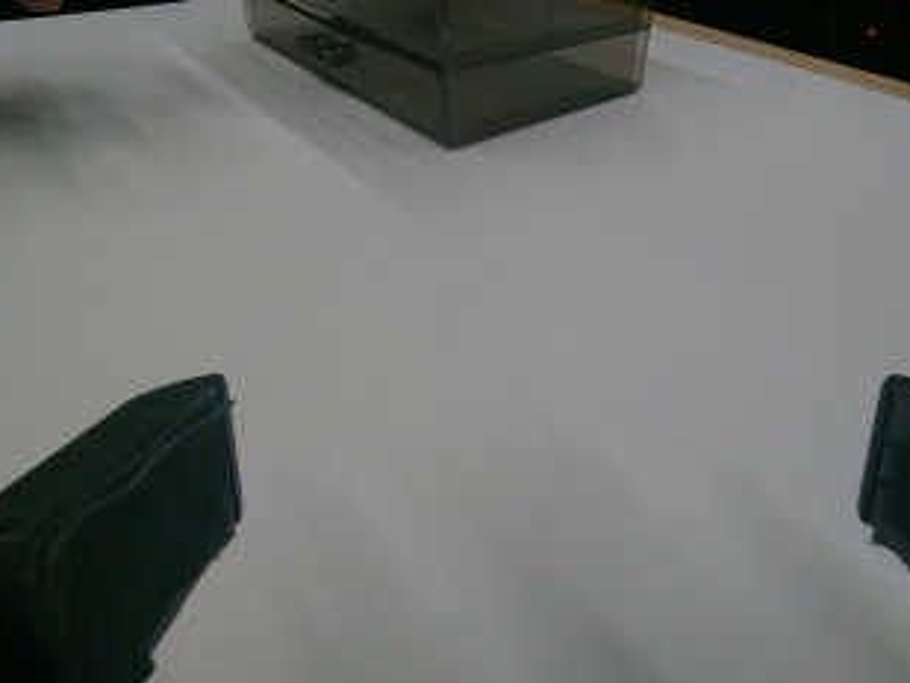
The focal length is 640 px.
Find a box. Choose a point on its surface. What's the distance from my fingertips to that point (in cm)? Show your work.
Where the fingertips would meet: pixel (544, 390), depth ≈ 11.2 cm
Box: pixel (475, 66), depth ≈ 28.3 cm
Forward = object depth - fingertip depth = 28.3 - 11.2 = 17.1 cm
Right of the fingertips ≈ -1.7 cm
Down from the fingertips ≈ -13.3 cm
Total distance = √(forward² + right² + down²) = √(17.1² + (-1.7)² + (-13.3)²) = 21.7 cm
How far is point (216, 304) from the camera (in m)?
0.209
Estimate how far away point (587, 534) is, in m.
0.144
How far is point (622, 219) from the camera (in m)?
0.253
